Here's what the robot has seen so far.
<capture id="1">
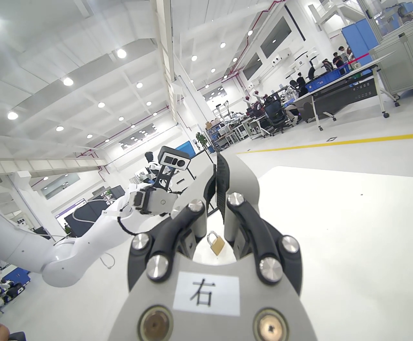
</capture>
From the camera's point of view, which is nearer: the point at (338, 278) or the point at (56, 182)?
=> The point at (338, 278) is nearer.
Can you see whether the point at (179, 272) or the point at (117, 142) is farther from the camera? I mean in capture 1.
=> Probably the point at (117, 142).
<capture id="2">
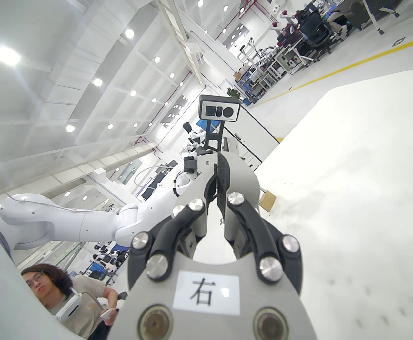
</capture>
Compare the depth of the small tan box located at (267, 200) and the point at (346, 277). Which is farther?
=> The small tan box located at (267, 200) is the farther one.
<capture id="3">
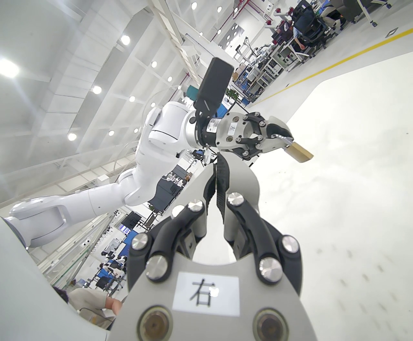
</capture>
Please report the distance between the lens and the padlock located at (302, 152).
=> Estimated at 0.23 metres.
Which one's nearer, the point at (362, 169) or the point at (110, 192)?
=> The point at (362, 169).
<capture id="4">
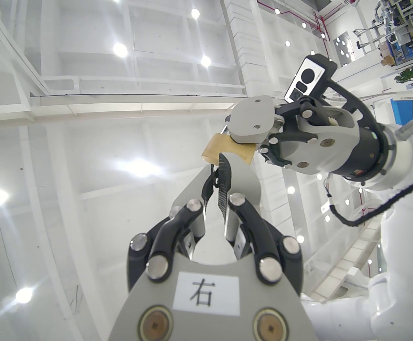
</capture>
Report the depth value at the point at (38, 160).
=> Looks like 1.72 metres.
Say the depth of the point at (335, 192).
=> It's roughly 4.64 metres from the lens.
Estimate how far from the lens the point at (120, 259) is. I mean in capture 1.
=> 3.11 metres from the camera.
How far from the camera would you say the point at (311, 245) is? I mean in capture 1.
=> About 0.29 metres from the camera.
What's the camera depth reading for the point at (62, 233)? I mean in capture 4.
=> About 1.69 metres from the camera.
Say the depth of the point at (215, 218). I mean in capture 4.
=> Approximately 2.84 metres.
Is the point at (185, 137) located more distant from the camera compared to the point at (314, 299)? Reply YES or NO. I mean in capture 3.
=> YES
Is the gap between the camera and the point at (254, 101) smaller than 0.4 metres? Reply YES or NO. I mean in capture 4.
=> YES
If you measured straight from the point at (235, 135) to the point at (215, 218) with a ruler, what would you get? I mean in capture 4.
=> That's roughly 2.92 metres.
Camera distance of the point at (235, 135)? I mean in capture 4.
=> Roughly 0.15 metres from the viewpoint.
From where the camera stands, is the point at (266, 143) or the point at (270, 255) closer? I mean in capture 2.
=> The point at (270, 255) is nearer.
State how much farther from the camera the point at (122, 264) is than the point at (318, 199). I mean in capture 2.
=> Approximately 4.31 metres.
